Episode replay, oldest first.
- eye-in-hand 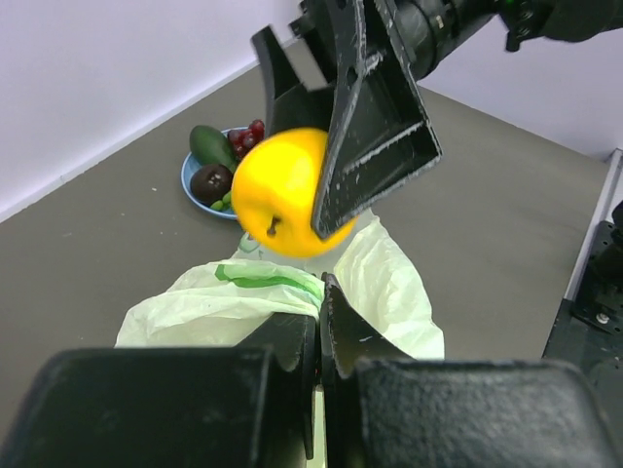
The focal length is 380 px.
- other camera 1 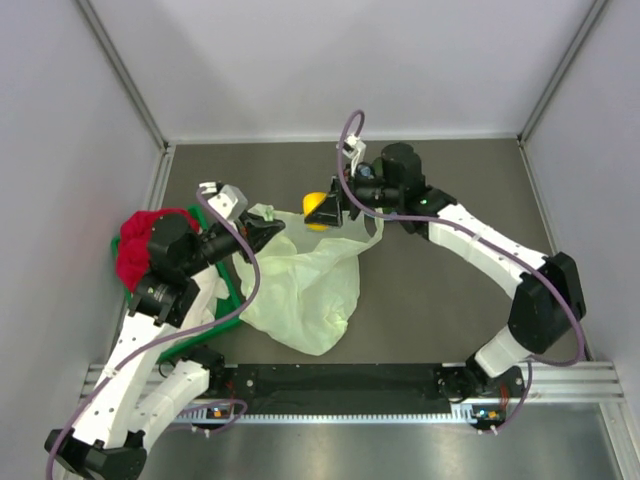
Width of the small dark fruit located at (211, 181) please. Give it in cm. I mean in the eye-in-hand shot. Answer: 6.2 cm
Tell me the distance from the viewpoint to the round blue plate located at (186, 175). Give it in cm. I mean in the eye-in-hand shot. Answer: 58.6 cm
